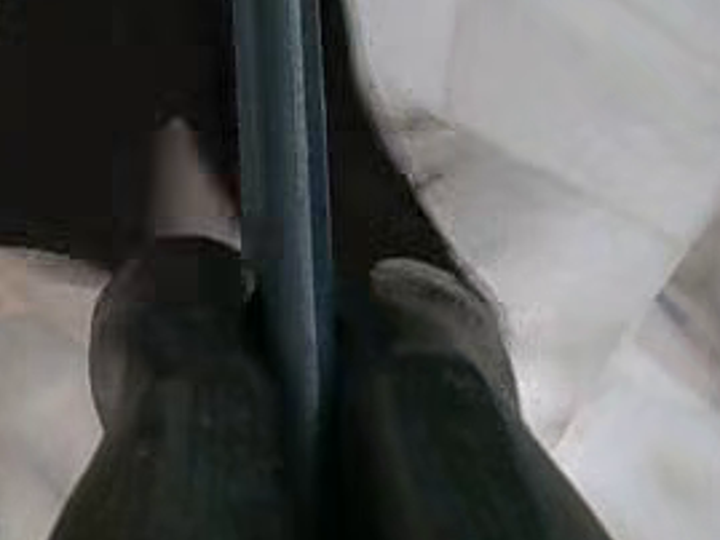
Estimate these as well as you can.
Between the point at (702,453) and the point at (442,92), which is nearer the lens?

point at (702,453)

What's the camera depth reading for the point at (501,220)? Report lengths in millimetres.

908

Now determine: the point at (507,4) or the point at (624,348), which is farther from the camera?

point at (507,4)

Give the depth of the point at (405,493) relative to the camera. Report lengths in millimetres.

65

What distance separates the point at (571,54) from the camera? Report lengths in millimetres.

988

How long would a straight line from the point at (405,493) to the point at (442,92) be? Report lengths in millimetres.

915

